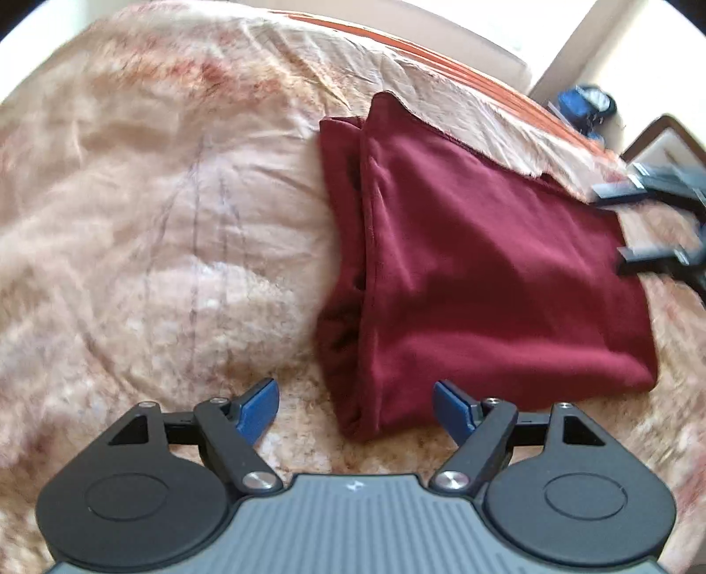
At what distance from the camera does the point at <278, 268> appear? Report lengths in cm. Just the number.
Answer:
17.4
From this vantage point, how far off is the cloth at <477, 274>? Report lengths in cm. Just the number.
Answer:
21.7
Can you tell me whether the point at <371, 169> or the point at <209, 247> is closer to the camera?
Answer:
point at <209, 247>
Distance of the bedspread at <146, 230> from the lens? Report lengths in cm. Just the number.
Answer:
14.9
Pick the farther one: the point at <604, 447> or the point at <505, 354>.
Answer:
point at <505, 354>
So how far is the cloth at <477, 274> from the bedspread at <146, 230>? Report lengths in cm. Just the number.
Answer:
21.1
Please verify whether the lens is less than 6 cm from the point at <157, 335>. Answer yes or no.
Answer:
No.
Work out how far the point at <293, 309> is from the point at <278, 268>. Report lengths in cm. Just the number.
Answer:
2.5
